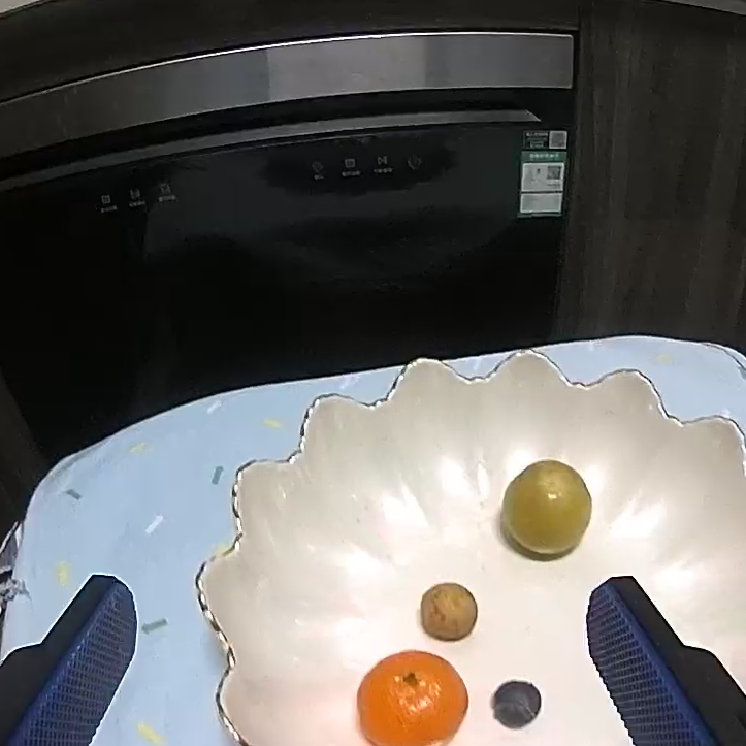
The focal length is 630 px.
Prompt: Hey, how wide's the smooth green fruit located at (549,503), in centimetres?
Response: About 4.7 cm

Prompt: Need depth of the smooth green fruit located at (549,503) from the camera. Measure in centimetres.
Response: About 30.1 cm

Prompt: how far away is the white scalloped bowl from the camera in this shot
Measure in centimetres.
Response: About 33.7 cm

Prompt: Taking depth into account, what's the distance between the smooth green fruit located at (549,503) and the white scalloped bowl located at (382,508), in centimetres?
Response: About 8.9 cm

